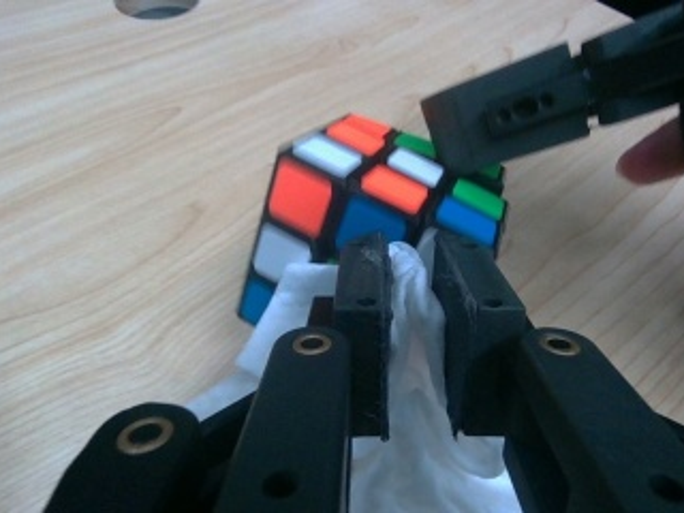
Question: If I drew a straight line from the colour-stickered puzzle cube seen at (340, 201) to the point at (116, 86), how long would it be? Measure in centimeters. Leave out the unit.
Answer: 19.1

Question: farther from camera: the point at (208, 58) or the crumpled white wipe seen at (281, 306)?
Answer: point at (208, 58)

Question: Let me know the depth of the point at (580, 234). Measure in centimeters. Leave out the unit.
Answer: 19.6

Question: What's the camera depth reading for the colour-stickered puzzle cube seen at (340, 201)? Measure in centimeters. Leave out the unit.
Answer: 10.6

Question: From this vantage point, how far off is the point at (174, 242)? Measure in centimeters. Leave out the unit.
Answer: 18.5

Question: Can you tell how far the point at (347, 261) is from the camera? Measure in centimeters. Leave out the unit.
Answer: 8.8

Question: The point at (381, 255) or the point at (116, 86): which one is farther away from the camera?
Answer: point at (116, 86)

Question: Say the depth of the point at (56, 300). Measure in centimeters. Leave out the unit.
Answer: 16.9

